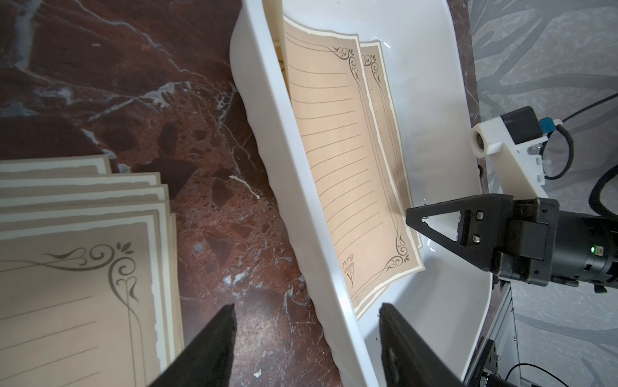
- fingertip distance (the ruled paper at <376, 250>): 17.0 cm
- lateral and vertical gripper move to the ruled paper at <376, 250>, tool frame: right 7.9 cm, then down 7.8 cm
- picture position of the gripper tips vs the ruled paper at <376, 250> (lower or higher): lower
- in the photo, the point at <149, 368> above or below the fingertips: below
